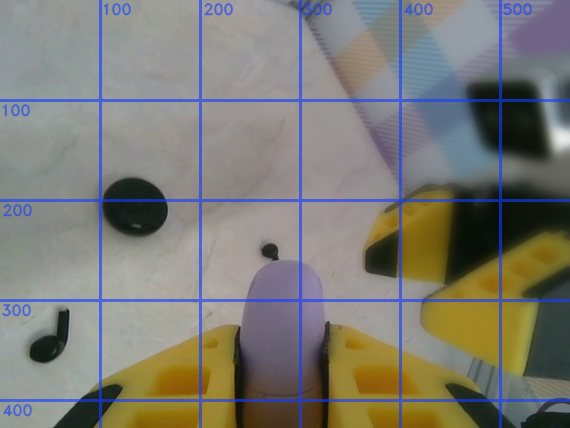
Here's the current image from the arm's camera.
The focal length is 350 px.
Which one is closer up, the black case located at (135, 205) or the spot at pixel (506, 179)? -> black case located at (135, 205)
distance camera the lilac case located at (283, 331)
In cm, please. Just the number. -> 7.4
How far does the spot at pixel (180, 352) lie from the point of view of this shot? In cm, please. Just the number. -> 7.3
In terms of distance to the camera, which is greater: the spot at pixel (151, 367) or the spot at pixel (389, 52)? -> spot at pixel (389, 52)
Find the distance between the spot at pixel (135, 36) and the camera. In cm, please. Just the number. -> 36.8
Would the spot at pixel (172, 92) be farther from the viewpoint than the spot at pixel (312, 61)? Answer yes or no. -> no
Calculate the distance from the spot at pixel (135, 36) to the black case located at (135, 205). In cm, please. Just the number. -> 21.2
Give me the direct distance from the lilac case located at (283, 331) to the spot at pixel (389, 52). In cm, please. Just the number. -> 73.3
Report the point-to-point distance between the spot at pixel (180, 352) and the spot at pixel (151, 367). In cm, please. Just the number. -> 0.7
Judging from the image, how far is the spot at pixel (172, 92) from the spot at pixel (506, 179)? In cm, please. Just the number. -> 57.4
